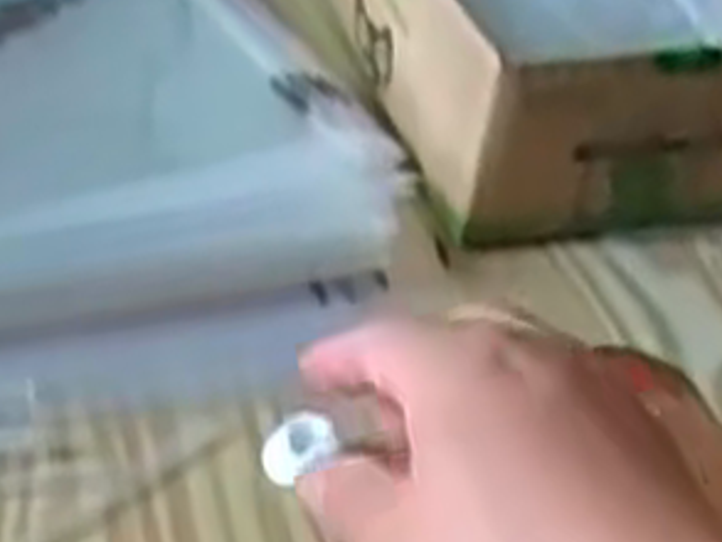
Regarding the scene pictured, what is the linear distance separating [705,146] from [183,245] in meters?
0.166

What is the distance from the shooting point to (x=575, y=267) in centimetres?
62.4

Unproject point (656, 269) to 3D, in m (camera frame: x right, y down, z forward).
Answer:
(0.093, -0.001, 0.631)

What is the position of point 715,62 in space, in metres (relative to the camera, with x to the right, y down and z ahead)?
(0.107, -0.063, 0.599)

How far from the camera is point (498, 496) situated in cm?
41.4

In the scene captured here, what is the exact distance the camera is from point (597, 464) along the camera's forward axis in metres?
0.407

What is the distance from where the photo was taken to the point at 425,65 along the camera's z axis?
63.0cm

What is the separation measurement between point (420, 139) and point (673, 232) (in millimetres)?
88

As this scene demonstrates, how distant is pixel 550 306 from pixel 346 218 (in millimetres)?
69

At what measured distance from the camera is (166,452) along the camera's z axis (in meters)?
0.536

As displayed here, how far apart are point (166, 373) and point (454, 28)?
0.142 metres

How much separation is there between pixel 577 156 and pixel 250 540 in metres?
0.177

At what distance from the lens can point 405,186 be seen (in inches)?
24.60

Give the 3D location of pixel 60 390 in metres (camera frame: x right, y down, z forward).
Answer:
(-0.085, 0.034, 0.548)

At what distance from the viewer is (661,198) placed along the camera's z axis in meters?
0.633

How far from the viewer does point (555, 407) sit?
420 mm

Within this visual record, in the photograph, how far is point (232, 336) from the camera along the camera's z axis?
57.9 centimetres
